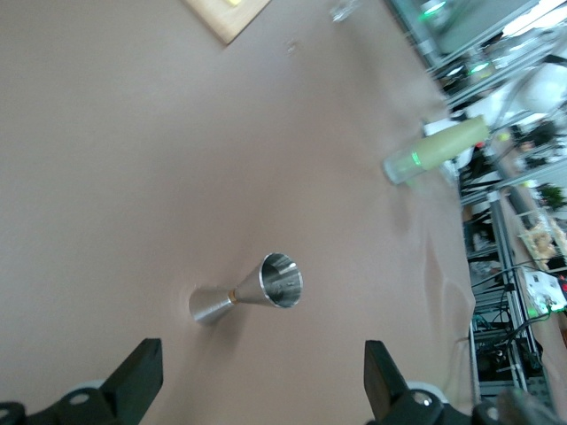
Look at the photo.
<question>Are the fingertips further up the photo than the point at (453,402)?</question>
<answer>yes</answer>
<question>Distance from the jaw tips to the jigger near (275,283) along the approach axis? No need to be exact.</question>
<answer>0.14 metres</answer>
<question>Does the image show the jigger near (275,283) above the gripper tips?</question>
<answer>yes</answer>
